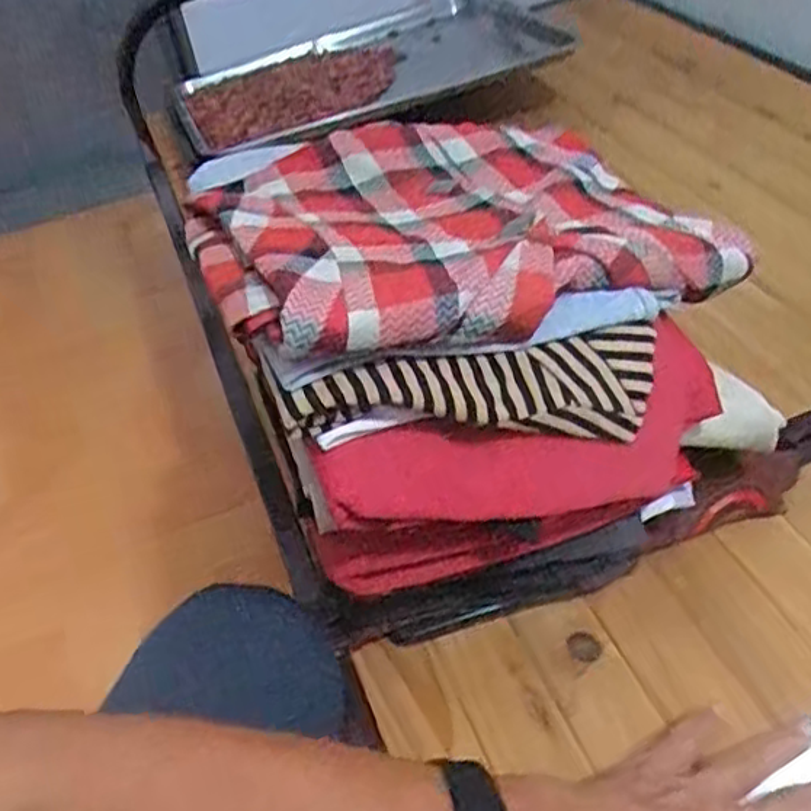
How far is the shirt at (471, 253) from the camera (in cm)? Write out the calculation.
Opposite edges: (203, 275), (742, 238)
Actual size ≈ 32.0 cm
Size in the image = √((742 - 203)² + (275 - 238)²) = 540 px
Focal length ≈ 840 px
Depth = focal length · actual size / size in the image = 840 · 32.0 / 540 = 49.8 cm
